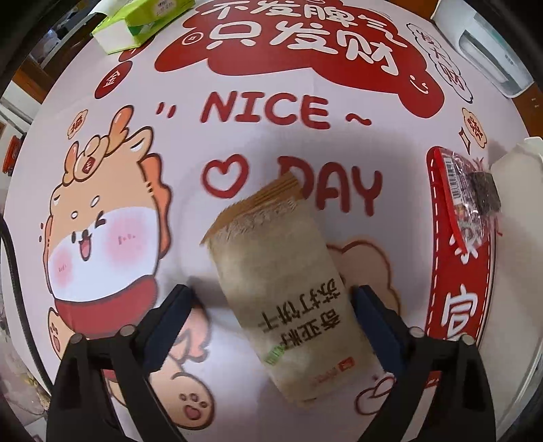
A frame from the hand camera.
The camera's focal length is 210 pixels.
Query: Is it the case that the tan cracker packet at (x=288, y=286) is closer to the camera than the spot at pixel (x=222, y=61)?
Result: yes
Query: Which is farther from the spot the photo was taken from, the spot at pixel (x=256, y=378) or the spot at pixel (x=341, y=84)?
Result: the spot at pixel (x=341, y=84)
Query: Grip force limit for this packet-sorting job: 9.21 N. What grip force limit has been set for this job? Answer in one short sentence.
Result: The grip force limit is 9.21 N.
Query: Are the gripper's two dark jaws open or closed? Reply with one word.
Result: Open
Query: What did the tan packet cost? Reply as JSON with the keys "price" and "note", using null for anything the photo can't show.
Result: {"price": null, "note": "The photo can't tell what the packet cost."}
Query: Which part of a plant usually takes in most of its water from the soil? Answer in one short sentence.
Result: The roots usually take in most of a plant's water.
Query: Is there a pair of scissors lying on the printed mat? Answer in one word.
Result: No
